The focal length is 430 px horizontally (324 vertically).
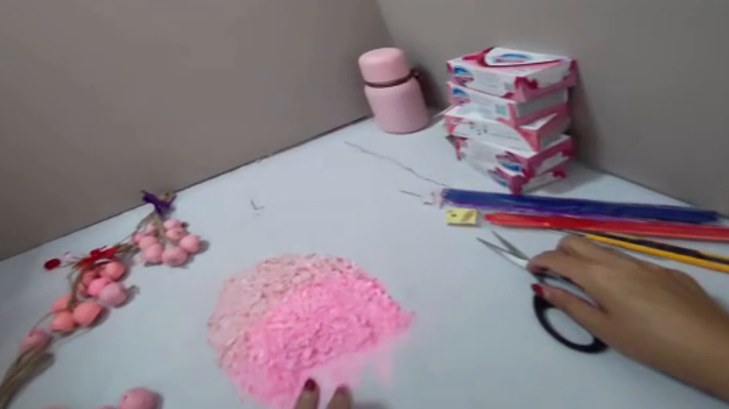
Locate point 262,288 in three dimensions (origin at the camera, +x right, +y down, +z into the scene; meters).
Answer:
(-0.099, 0.102, 0.451)

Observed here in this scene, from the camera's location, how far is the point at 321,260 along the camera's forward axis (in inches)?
19.03

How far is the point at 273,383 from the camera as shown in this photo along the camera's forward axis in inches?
15.68

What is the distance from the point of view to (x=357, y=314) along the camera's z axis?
1.398 ft

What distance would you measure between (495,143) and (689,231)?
0.170 meters

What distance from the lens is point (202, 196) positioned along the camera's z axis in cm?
63.3

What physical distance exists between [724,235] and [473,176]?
206 millimetres

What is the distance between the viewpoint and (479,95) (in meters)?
0.453

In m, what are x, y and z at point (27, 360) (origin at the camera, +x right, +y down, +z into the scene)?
(-0.336, 0.206, 0.456)

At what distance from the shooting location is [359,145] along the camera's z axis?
0.664m

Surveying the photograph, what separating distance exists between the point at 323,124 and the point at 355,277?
1.179ft

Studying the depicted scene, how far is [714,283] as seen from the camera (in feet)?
1.361

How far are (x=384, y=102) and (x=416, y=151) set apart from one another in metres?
0.102

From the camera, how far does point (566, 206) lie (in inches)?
19.62

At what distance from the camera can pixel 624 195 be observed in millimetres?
497

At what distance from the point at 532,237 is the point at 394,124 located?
0.912 feet

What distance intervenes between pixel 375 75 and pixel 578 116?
0.840 feet

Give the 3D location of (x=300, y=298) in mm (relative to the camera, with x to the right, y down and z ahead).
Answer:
(-61, 106, 434)
